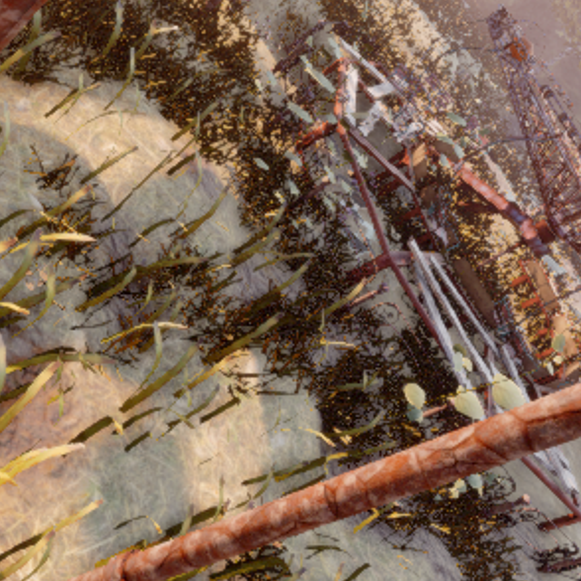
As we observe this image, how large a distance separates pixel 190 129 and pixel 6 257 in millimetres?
4405

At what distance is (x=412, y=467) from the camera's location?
242cm

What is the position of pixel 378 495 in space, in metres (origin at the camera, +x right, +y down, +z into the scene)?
(0.33, 0.76, 2.51)

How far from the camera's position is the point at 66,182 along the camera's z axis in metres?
6.36

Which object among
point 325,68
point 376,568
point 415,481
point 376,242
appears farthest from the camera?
point 325,68

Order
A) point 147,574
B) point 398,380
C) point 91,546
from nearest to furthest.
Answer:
point 147,574 → point 91,546 → point 398,380

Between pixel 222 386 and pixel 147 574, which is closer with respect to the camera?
pixel 147 574

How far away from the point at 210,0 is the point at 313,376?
7.39 meters

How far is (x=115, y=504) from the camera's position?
5585 mm

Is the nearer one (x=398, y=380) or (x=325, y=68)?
(x=398, y=380)

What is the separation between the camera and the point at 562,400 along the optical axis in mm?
2155

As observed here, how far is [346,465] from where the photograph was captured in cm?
913

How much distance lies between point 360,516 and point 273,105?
7.41 metres

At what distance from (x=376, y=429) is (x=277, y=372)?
191 cm

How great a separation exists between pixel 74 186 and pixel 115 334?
1.86 metres

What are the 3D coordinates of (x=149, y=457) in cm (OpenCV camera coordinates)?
(-134, 152, 610)

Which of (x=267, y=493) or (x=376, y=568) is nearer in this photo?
(x=267, y=493)

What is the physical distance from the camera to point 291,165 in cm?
1204

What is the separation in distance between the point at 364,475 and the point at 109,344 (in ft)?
14.5

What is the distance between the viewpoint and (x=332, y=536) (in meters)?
8.09

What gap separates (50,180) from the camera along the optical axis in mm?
6446

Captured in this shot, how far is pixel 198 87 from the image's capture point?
992cm

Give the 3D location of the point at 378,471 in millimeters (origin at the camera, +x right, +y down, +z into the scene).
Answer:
(329, 671, 2512)
